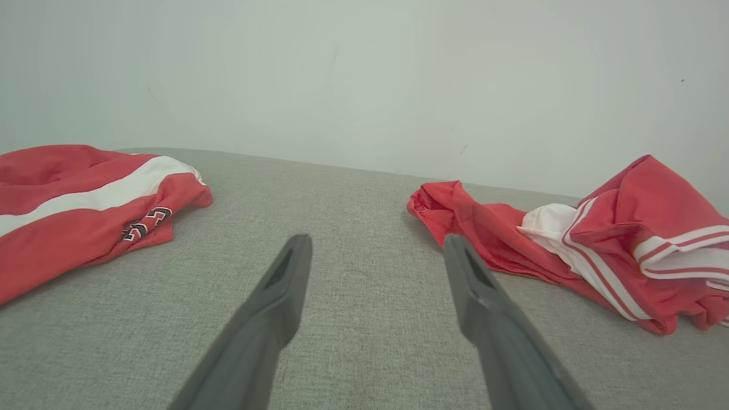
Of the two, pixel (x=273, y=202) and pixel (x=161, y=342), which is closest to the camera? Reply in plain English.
The closer one is pixel (x=161, y=342).

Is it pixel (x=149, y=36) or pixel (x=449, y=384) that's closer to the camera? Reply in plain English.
Pixel (x=449, y=384).

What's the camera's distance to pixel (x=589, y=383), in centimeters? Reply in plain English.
Roughly 21.0 centimeters.

